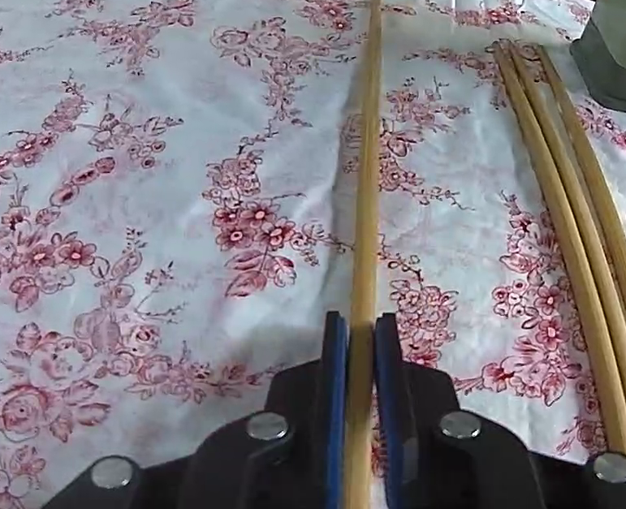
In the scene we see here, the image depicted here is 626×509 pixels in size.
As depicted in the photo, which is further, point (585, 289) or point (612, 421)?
point (585, 289)

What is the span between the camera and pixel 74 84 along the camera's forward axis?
6.99 inches

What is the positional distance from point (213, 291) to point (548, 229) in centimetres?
10.9

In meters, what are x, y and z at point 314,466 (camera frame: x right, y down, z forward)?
(0.000, 0.032, 0.071)

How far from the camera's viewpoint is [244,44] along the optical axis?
0.648ft

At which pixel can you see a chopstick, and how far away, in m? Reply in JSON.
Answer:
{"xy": [367, 166], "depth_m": 0.160}

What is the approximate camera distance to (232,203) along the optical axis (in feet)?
0.49

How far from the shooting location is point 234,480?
0.213 feet

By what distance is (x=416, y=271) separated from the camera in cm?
14.2

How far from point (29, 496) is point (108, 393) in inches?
1.40

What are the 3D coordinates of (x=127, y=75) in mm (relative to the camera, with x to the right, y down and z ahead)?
(-76, -70, 182)

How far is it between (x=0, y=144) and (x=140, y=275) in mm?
86

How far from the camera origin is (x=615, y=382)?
11.9 centimetres

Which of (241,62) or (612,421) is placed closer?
(612,421)

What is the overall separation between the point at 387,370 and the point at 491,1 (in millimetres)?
240

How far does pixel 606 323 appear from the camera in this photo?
13.2 cm

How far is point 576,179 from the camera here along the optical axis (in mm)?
163

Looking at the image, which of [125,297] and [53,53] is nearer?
[125,297]
